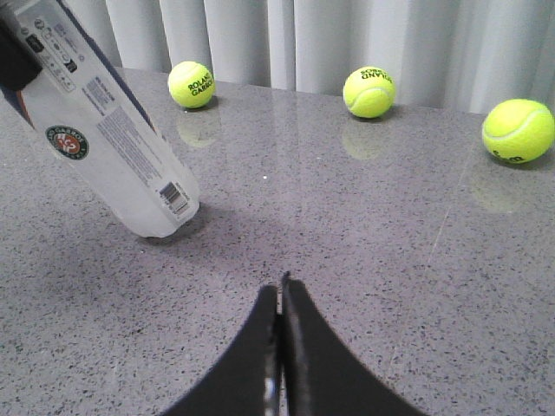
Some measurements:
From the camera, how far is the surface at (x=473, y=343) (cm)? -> It's 28.2cm away.
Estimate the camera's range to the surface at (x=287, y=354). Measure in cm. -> Close to 9.0cm.
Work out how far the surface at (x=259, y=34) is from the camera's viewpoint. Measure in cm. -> 70.7cm or so.
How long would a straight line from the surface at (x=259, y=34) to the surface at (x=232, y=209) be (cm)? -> It's about 39.8cm.
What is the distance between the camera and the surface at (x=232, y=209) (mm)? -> Its depth is about 426mm.
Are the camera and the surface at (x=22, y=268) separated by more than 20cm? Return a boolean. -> True
